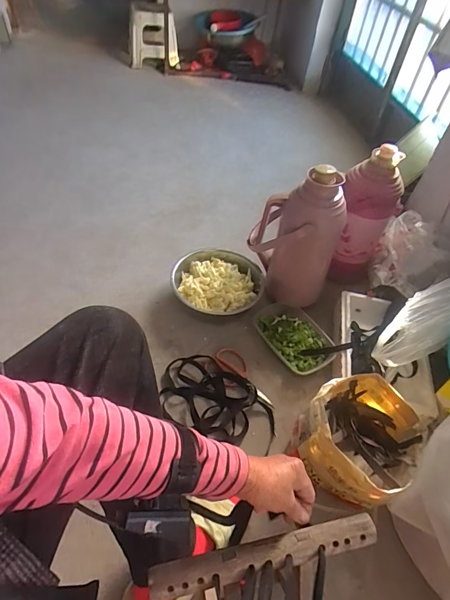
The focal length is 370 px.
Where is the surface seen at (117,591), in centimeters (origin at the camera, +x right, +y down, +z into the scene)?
(-17.6, 47.4, 60.2)

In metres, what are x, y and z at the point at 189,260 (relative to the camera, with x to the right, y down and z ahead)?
(-0.098, -0.110, 1.023)

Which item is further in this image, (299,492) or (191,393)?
(191,393)

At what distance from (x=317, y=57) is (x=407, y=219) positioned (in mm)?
1276

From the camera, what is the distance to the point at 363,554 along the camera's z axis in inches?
26.25

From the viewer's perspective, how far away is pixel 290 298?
0.958m

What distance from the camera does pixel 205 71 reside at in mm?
2006

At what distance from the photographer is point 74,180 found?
1379 mm

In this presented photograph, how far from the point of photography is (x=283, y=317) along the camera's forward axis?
3.155ft

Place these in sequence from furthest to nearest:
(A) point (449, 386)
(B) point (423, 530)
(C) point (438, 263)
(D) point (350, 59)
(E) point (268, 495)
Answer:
(D) point (350, 59) → (C) point (438, 263) → (A) point (449, 386) → (B) point (423, 530) → (E) point (268, 495)

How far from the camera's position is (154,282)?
1052mm

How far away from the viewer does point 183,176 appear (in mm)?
1414

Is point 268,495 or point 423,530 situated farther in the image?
point 423,530

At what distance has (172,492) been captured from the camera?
23.92 inches

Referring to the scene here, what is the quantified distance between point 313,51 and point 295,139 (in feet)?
1.967

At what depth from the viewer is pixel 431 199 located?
1140 millimetres

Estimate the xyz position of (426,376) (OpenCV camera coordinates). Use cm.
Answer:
(45.6, 17.2, 83.7)

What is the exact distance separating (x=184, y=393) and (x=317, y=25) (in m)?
1.825

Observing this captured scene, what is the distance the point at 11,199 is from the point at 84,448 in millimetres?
1251

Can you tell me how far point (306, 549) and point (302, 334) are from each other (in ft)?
1.736

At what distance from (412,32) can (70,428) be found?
1.723 meters

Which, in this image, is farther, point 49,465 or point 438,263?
point 438,263

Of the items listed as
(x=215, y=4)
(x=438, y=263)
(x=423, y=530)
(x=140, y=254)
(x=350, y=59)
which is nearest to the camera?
(x=423, y=530)
